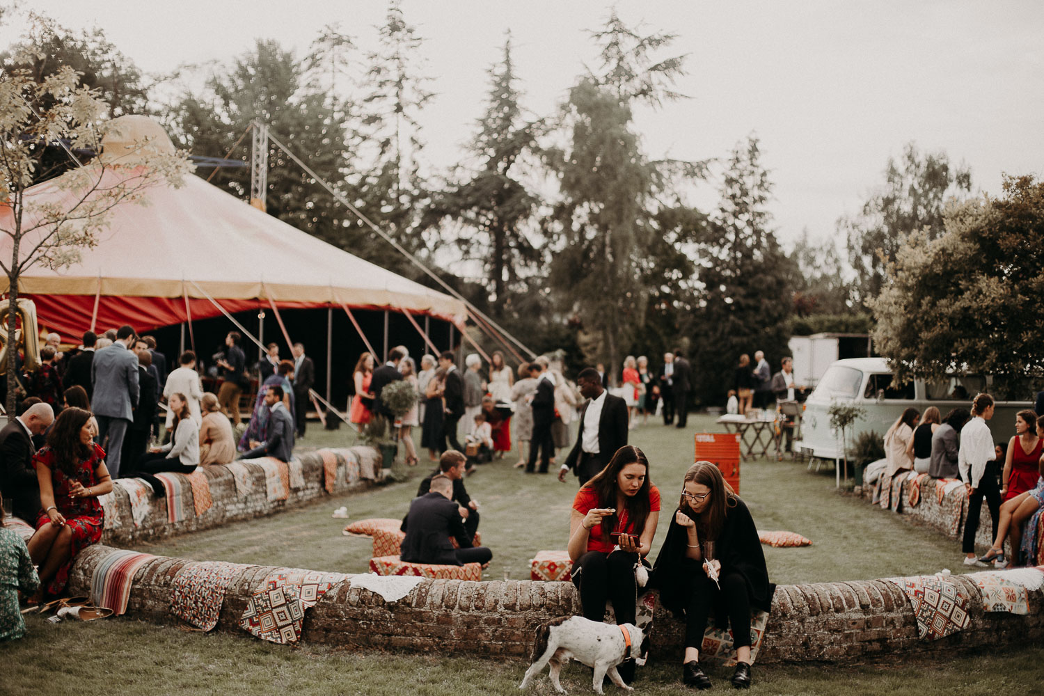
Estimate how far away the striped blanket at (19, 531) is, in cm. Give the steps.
Opposite edges: (5, 517), (32, 536)
Actual size ≈ 22.1 cm
Size in the image = √((32 - 5)² + (536 - 517)²) = 33 px
Focal length ≈ 890 px
Depth = focal length × actual size / size in the image = 890 × 22.1 / 33 = 596.0 cm
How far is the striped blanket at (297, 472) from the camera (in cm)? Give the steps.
Opposite edges: (294, 456), (299, 489)
Actual size ≈ 38.6 cm
Size in the image = √((299 - 294)² + (489 - 456)²) = 33 px
Depth = focal length × actual size / size in the image = 890 × 38.6 / 33 = 1041.0 cm
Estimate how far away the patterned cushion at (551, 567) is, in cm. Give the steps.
Opposite edges: (530, 565), (572, 565)
Actual size ≈ 31.1 cm
Size in the image = 572 - 530 = 42 px
Depth = focal length × actual size / size in the image = 890 × 31.1 / 42 = 659.0 cm
